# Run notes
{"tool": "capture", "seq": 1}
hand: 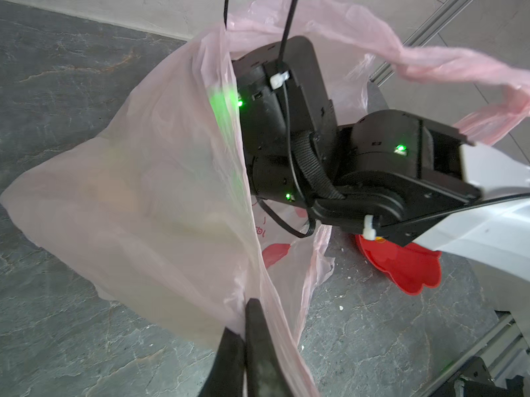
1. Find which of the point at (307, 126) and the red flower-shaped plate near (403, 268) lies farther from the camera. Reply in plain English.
The red flower-shaped plate near (403, 268), by depth.
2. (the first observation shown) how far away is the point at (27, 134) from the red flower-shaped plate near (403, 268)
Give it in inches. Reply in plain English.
approx 26.6 inches
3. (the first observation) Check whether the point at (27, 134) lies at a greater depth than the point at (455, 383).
No.
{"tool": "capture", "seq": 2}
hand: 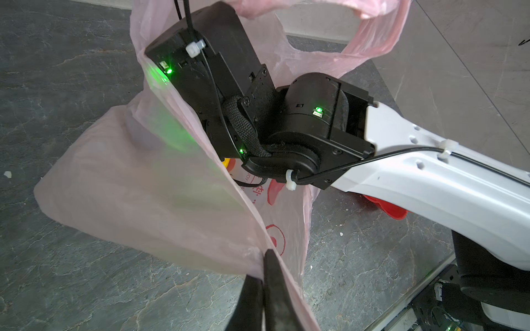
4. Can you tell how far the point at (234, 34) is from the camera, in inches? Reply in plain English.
It's roughly 4.8 inches from the lens.
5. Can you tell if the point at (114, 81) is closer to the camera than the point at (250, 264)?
No.
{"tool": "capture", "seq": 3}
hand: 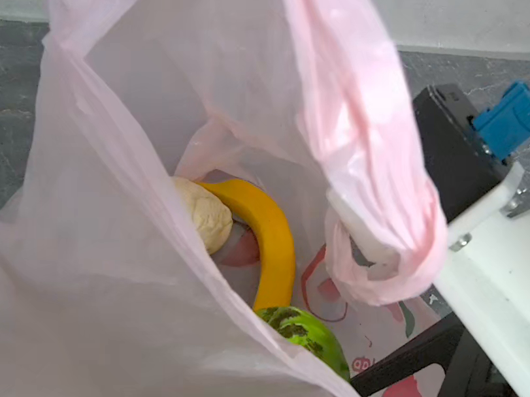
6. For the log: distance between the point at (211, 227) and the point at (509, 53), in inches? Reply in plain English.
I get 25.6 inches.
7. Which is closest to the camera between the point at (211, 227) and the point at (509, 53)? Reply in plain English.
The point at (211, 227) is closest.
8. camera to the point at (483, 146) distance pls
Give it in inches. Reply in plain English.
4.3 inches, roughly.
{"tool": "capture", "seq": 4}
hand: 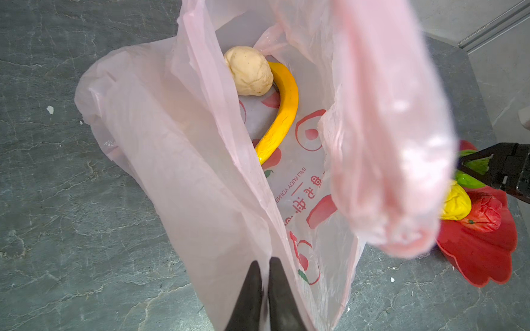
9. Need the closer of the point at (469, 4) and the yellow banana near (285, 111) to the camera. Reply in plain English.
The yellow banana near (285, 111) is nearer.
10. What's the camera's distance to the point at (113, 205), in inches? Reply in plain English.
Depth: 9.5 inches.
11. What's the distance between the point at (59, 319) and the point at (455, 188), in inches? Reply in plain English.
The distance is about 22.9 inches.
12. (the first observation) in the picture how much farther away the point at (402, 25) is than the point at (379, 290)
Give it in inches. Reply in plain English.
That's about 7.7 inches.
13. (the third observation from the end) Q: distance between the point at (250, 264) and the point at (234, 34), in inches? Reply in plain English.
5.0 inches
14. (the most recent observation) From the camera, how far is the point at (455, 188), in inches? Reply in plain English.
The point at (455, 188) sits about 14.4 inches away.
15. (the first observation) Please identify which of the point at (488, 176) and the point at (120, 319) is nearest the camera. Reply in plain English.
the point at (488, 176)
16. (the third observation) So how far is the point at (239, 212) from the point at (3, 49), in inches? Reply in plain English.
Roughly 10.4 inches.
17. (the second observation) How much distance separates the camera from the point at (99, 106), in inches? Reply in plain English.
Roughly 12.3 inches from the viewpoint.
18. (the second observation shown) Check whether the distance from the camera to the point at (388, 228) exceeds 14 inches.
Yes.
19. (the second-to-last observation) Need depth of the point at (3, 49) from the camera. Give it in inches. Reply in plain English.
It's about 19.1 inches away.
